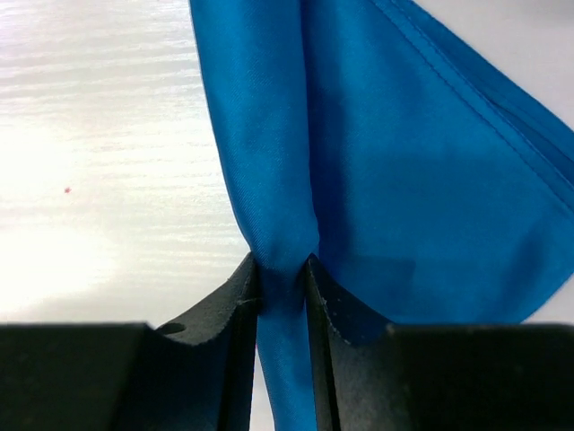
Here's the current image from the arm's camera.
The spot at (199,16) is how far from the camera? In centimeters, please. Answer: roughly 11.5 centimeters
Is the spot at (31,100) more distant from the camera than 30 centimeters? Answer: no
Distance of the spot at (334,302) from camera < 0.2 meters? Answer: yes
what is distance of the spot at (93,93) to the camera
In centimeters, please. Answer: roughly 14.1 centimeters
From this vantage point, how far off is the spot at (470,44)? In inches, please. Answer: roughly 4.8 inches
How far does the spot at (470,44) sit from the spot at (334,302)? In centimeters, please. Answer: roughly 10.1 centimeters
